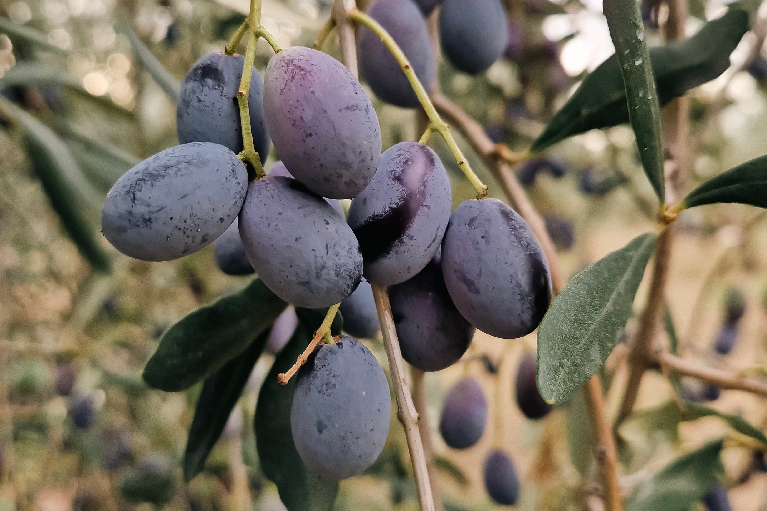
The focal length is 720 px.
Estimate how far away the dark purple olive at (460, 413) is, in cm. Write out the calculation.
Edges: (471, 377), (457, 449)
Real size ≈ 2.2 cm
Size in pixels = sqrt((471 - 457)^2 + (449 - 377)^2) = 73 px
Distance = focal length * real size / size in pixels = 720 * 2.2 / 73 = 21.7 cm
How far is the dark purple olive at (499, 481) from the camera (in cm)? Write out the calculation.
Edges: (495, 450), (506, 504)
Real size ≈ 2.2 cm
Size in pixels = sqrt((506 - 495)^2 + (504 - 450)^2) = 55 px
Distance = focal length * real size / size in pixels = 720 * 2.2 / 55 = 28.8 cm
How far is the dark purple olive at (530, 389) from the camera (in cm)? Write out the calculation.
Edges: (522, 358), (541, 418)
Real size ≈ 1.9 cm
Size in pixels = sqrt((541 - 522)^2 + (418 - 358)^2) = 63 px
Distance = focal length * real size / size in pixels = 720 * 1.9 / 63 = 21.7 cm
